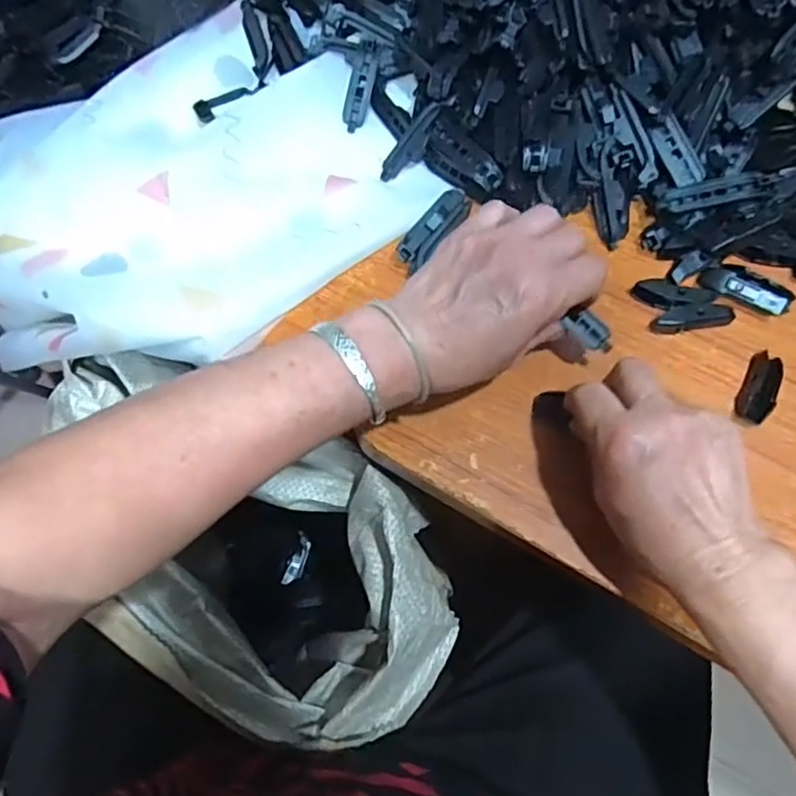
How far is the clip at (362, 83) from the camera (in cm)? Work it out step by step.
Opposite edges: (369, 46), (352, 132)
Physical size ≈ 7.1 cm
Size in pixels = sqrt((369 - 352)^2 + (132 - 46)^2) = 88 px
Focal length ≈ 620 px
Depth = focal length * physical size / size in pixels = 620 * 7.1 / 88 = 50.0 cm
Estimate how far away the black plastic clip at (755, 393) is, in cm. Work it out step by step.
Opposite edges: (774, 357), (745, 425)
Physical size ≈ 4.8 cm
Size in pixels = sqrt((774 - 745)^2 + (425 - 357)^2) = 74 px
Depth = focal length * physical size / size in pixels = 620 * 4.8 / 74 = 40.2 cm
